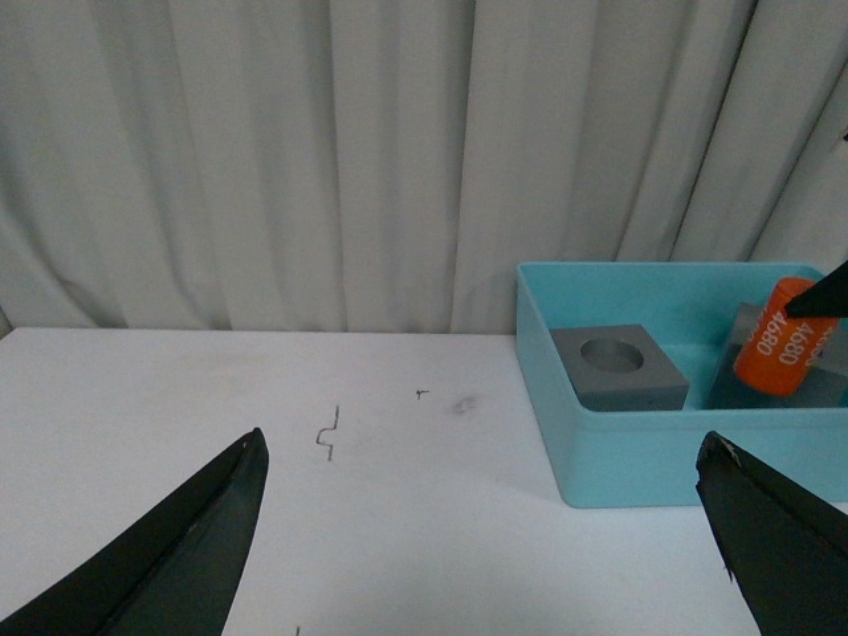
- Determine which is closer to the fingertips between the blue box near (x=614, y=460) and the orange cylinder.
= blue box
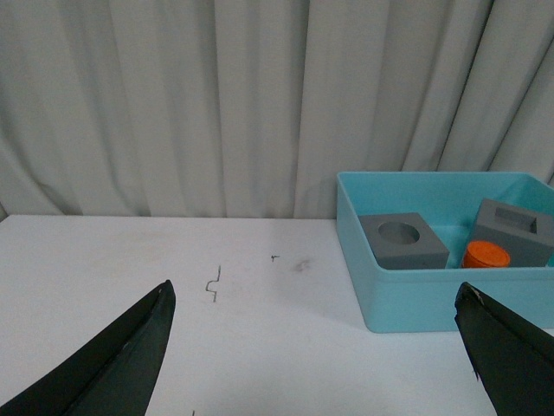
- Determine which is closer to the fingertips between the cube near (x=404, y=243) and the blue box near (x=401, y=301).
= blue box
